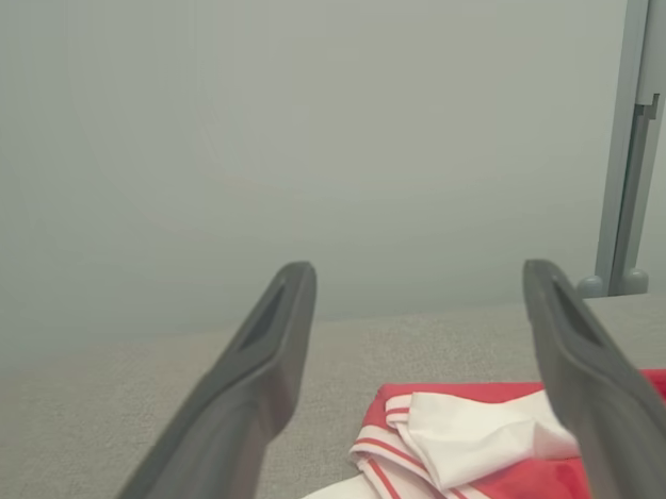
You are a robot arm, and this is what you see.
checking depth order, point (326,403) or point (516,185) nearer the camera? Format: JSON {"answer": "point (326,403)"}
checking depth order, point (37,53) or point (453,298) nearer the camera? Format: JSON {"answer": "point (37,53)"}
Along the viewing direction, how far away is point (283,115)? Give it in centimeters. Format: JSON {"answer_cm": 63.0}
